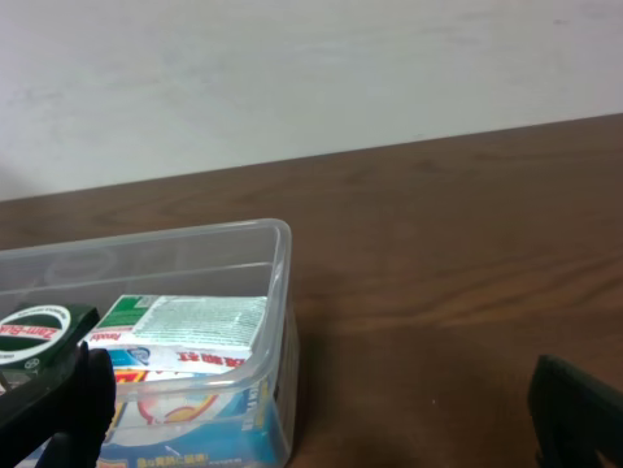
what depth is the small dark green Zam-Buk box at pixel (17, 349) at
Around 0.274 m.

Is the container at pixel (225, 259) less than 0.33 m from where the fingers end?
Yep.

Q: lateral offset of the small dark green Zam-Buk box from the end effector's fingertips.
Left 0.200 m.

